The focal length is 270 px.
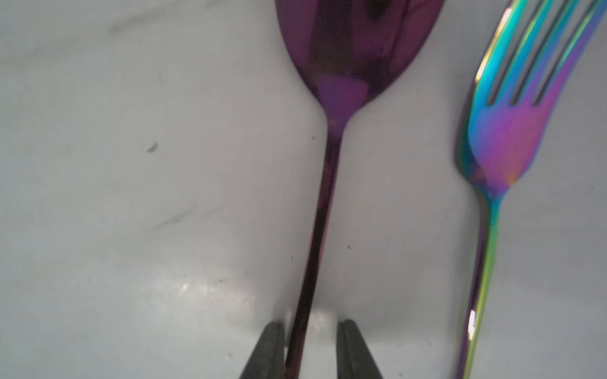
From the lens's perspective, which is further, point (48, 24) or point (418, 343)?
point (418, 343)

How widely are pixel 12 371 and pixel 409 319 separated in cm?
14.4

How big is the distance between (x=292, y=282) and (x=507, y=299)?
0.071 metres

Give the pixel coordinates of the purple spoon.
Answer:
(363, 20)

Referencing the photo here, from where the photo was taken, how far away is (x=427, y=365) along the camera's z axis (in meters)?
0.098

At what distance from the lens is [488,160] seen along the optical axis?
0.074 m

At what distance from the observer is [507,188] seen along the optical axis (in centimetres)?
7.7

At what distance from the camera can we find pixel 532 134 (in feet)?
0.237

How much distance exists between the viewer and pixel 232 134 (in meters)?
0.079

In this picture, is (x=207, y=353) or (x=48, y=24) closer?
(x=48, y=24)

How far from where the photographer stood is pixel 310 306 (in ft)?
0.306

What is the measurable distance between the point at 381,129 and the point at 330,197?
2.4cm

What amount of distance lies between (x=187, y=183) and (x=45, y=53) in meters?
0.048

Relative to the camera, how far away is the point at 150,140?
81mm

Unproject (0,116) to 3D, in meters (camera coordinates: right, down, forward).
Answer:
(-0.086, -0.020, 0.081)

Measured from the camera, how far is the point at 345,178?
0.081 metres

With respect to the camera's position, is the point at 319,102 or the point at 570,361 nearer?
the point at 319,102

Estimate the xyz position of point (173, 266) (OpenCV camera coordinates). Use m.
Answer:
(-0.042, 0.023, 0.091)
